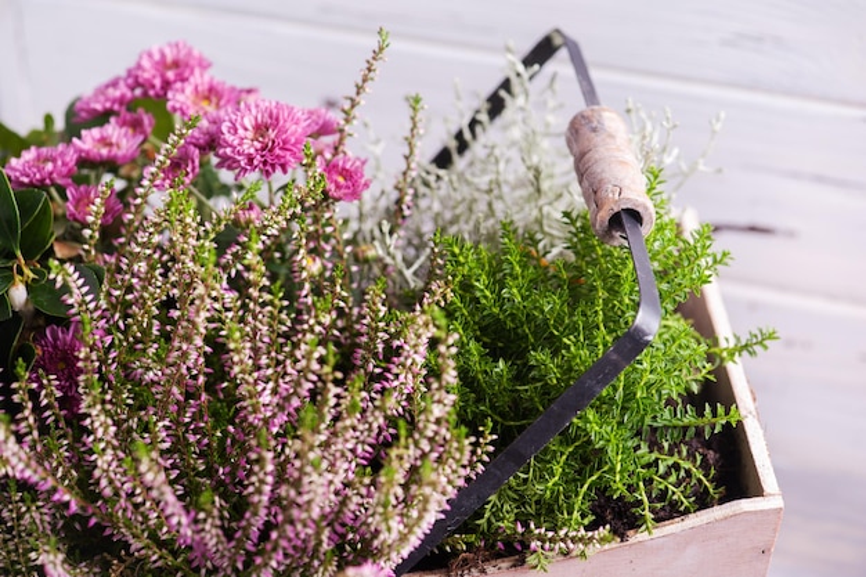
true distance the green leafy plant near [556, 347] to the black metal handle bar near [594, 374]: 0.119 m
distance from camera to the small green leaf near [35, 223]: 0.795 m
dist the pink chrysanthemum flower near [262, 139] to the wooden handle grip near [607, 172]: 0.197 m
